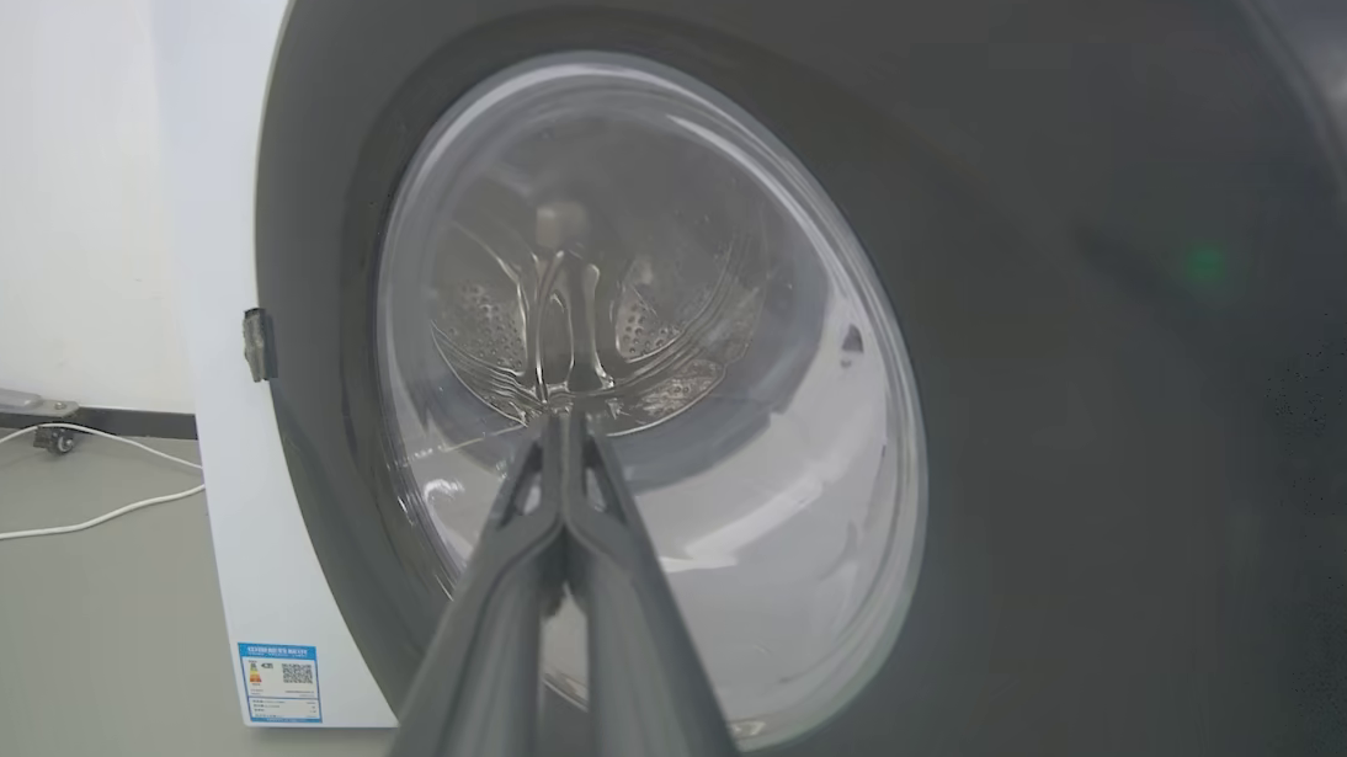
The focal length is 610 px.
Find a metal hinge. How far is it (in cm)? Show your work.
Position in the image: (257, 325)
Edge pixels: (253, 308), (262, 380)
Apparent size = √((262 − 253)² + (380 − 308)²) = 73 px
Actual size ≈ 4.7 cm
Depth = focal length × actual size ÷ apparent size = 610 × 4.7 ÷ 73 = 39.3 cm
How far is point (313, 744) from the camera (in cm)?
59.7
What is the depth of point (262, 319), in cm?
38.2
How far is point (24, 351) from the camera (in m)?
0.962
